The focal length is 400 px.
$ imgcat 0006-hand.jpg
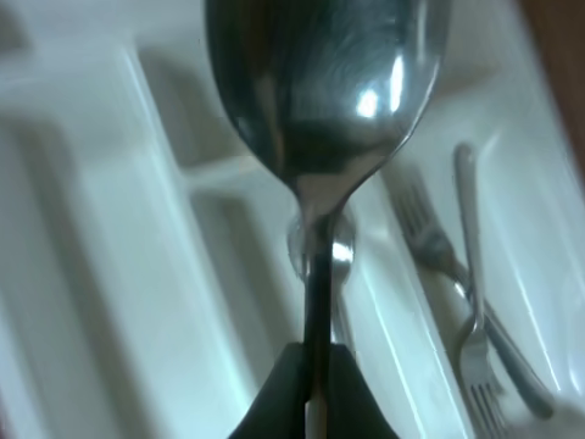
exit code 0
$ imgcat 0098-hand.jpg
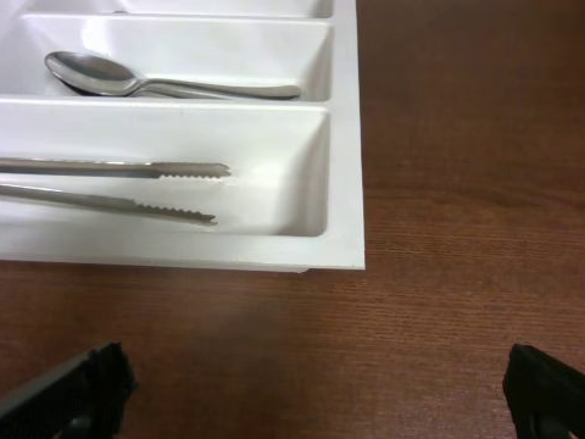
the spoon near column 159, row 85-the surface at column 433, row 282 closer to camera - The surface at column 433, row 282.
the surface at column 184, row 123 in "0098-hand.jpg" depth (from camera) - 0.25 metres.
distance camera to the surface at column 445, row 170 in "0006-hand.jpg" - 0.27 metres.
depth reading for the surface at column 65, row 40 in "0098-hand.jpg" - 0.32 metres.
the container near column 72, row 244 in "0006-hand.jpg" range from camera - 0.24 metres.
